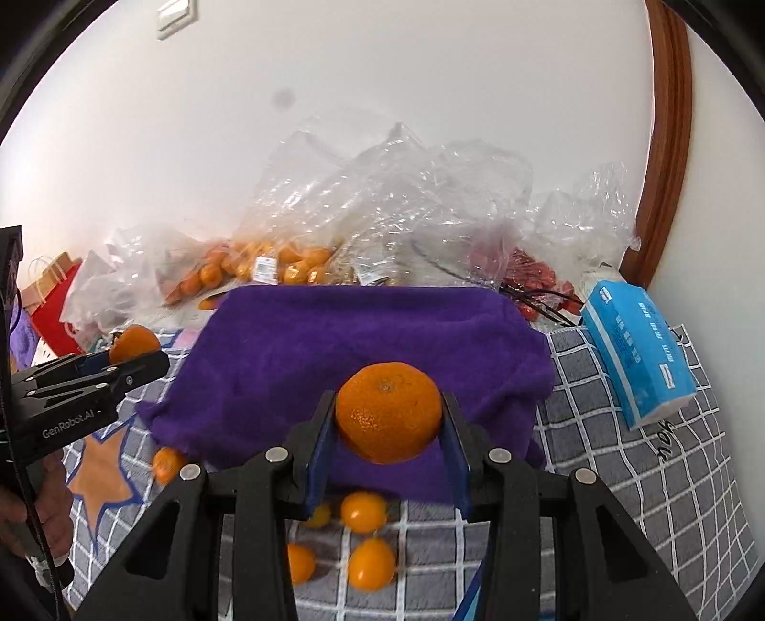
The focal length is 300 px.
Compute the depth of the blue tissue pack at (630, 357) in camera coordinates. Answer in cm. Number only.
21.1
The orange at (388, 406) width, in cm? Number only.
3.9
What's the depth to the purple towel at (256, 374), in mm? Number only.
292
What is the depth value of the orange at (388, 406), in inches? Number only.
4.0
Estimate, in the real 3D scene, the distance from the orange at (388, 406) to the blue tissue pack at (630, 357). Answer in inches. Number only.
10.2
